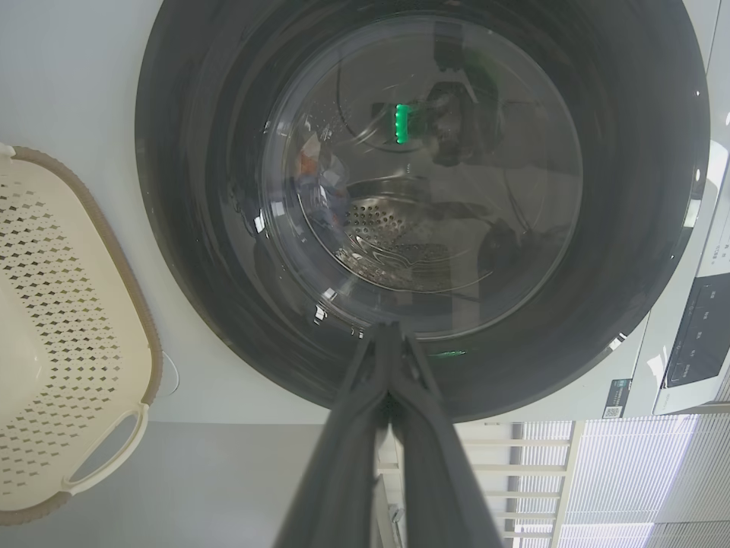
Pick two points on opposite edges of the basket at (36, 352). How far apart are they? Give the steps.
True size ≈ 30.4 cm
Edge pixels: (36, 151), (36, 517)
Size in pixels = 517 − 151 = 366 px
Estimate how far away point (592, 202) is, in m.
0.32
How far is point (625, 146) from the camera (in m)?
0.29
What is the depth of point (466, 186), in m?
0.34
